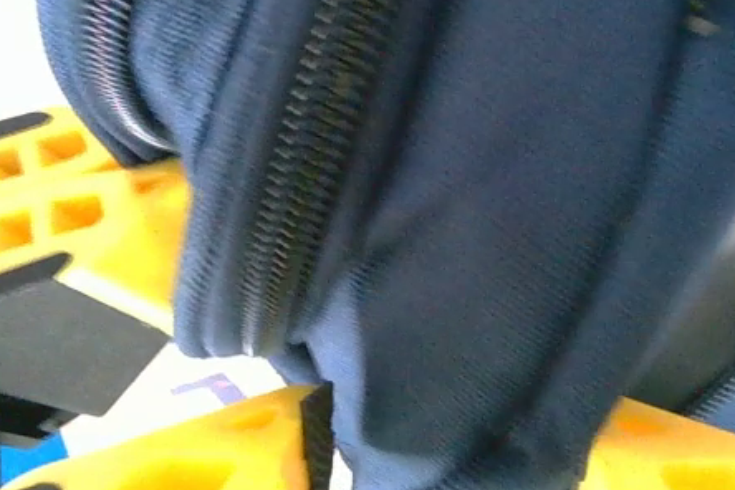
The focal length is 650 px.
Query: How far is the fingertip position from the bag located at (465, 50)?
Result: 2.1 in
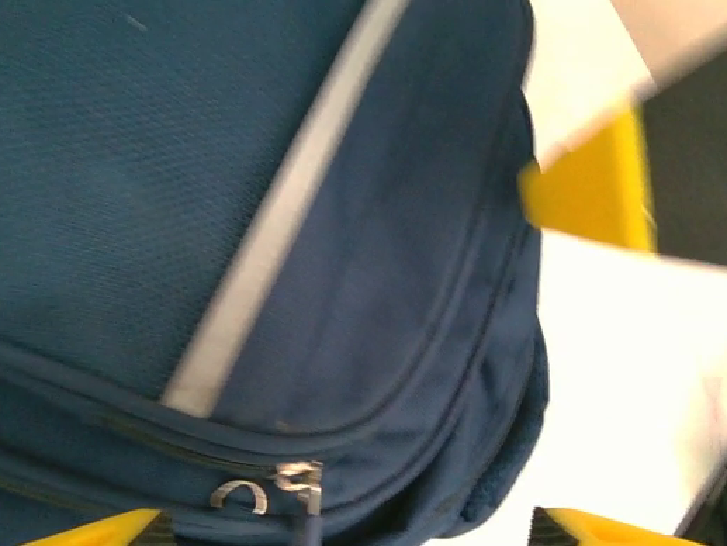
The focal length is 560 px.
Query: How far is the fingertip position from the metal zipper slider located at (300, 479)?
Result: 2.2 in
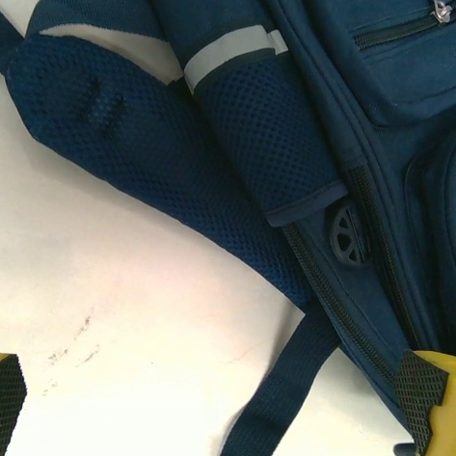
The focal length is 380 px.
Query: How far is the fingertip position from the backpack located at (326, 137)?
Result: 5.1 in
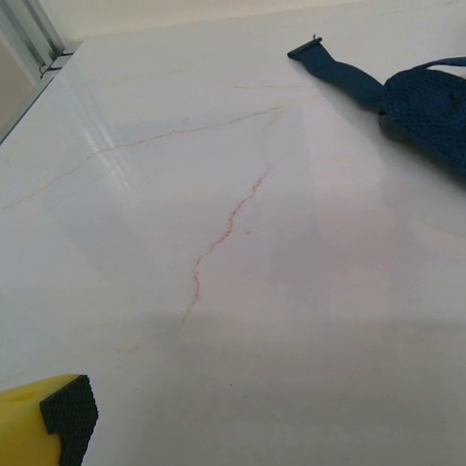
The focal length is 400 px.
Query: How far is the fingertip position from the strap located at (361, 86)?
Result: 8.8 in
